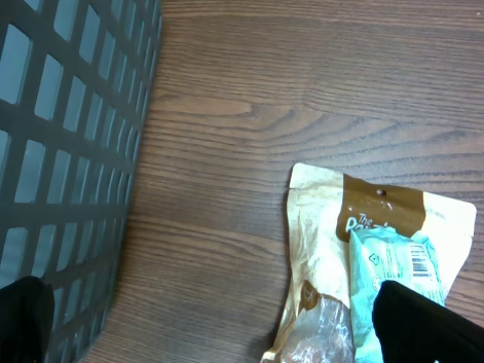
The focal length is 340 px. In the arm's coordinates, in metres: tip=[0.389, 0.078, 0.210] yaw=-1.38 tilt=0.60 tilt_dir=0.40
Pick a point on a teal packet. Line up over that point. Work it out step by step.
Teal packet: pixel (392, 256)
Going straight down, the gripper lands at: (238, 245)
Gap right in the image: about 0.117 m
Gap up in the image: about -0.003 m
Image right, in the arm's axes = (cos(yaw), sin(yaw)) = (cos(-1.38), sin(-1.38)) = (0.190, -0.982)
Image up, in the arm's axes = (-sin(yaw), cos(yaw)) = (0.982, 0.190)
Move = gap right * image right + gap up * image up = 0.117 * (0.190, -0.982) + (-0.003) * (0.982, 0.190) = (0.019, -0.115) m
Goal = tip + move = (0.389, 0.078) + (0.019, -0.115) = (0.408, -0.037) m
Distance to move = sqrt(0.019^2 + (-0.115)^2) = 0.117 m
Lined up to begin with (within 0.02 m)? 0.117 >= 0.02, so no
